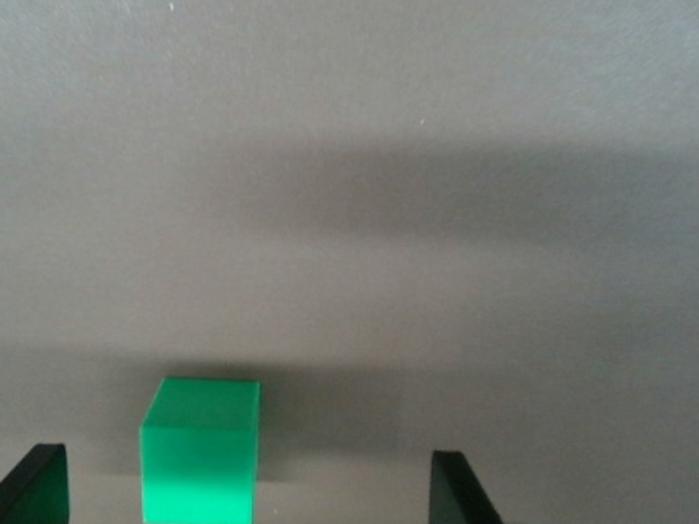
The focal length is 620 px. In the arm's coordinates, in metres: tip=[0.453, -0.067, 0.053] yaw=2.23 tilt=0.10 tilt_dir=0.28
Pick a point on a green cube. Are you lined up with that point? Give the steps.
Green cube: pixel (199, 453)
Going straight down, the gripper lands at: (256, 450)
Error right in the image ≈ -0.017 m
Error up in the image ≈ -0.001 m
Image right, in the arm's axes = (cos(yaw), sin(yaw)) = (cos(2.23), sin(2.23)) = (-0.612, 0.790)
Image up, in the arm's axes = (-sin(yaw), cos(yaw)) = (-0.790, -0.612)
Move = error right × image right + error up × image up = -0.017 × (-0.612, 0.790) + (-0.001) × (-0.790, -0.612) = (0.011, -0.013) m
Target = tip + move = (0.453, -0.067) + (0.011, -0.013) = (0.464, -0.080) m
Length of the move = √(0.011² + (-0.013)²) = 0.017 m
Lined up (within 0.02 m)? 0.017 < 0.02, so yes
